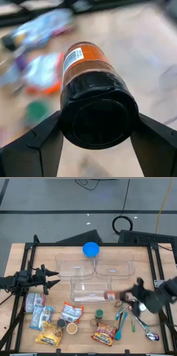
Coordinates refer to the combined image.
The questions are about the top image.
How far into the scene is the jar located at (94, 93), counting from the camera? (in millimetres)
81

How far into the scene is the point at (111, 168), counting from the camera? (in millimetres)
314

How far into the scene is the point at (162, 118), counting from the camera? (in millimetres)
381

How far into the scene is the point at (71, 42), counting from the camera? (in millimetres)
550

